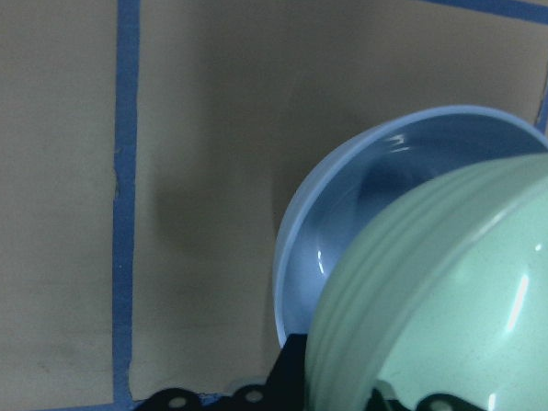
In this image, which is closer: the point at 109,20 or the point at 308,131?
the point at 109,20

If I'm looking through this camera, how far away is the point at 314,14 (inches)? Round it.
~8 inches

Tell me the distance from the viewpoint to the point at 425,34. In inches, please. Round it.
~9 inches

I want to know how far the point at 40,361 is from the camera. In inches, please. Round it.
~9 inches

